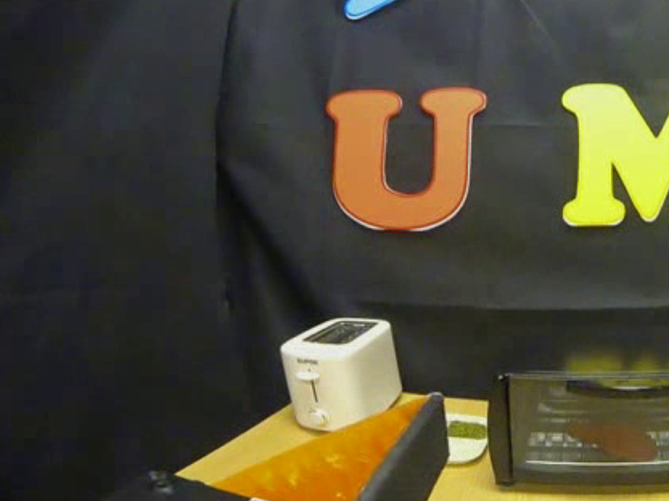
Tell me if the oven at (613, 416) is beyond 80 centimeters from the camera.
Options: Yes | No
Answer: No
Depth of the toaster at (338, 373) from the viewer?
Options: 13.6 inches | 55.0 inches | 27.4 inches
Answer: 27.4 inches
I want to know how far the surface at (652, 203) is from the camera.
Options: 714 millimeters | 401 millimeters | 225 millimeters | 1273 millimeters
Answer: 714 millimeters
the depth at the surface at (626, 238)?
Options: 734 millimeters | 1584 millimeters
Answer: 734 millimeters
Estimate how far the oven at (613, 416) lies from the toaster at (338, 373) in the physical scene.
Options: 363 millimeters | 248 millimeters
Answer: 363 millimeters
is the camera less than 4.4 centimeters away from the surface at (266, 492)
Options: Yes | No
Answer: No
